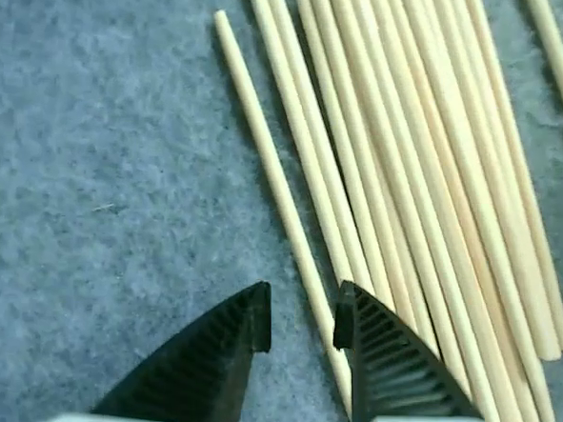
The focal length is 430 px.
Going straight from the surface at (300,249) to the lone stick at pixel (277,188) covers 2.2 cm.
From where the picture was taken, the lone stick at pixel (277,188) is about 14.5 cm away.
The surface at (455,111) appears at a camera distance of 14.9 cm.
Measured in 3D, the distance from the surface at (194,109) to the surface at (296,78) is 3.6 cm.
